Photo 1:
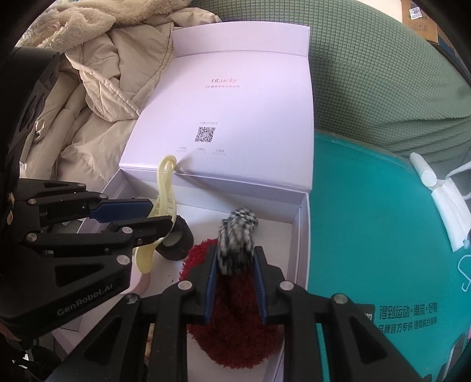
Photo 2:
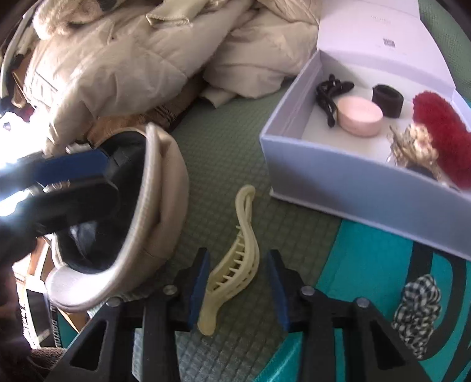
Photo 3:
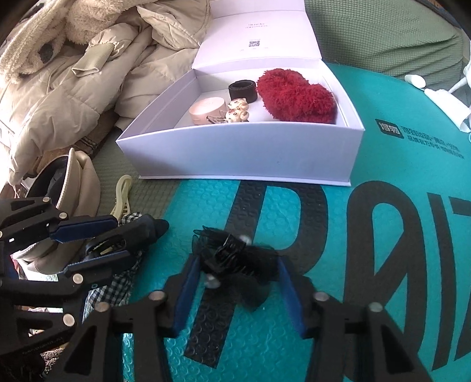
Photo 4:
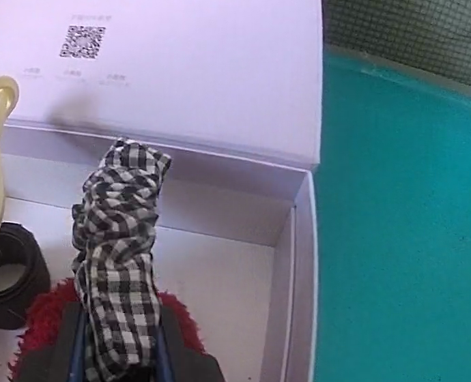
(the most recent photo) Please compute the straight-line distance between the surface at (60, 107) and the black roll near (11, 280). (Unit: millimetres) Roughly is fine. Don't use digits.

seventy-nine millimetres

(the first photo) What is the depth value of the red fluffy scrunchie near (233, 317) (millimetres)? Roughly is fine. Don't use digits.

one hundred eight millimetres

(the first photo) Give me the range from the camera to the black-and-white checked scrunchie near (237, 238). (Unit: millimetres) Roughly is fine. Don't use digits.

one hundred eighteen millimetres

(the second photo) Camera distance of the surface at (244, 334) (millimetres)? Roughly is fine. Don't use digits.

ninety-nine millimetres

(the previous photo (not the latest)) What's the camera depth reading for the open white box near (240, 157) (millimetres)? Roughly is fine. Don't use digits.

one hundred fifty-six millimetres

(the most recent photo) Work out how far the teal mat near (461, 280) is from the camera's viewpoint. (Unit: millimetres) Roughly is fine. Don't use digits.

two hundred eighteen millimetres

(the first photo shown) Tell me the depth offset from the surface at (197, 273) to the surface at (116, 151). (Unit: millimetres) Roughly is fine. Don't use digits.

one hundred ten millimetres

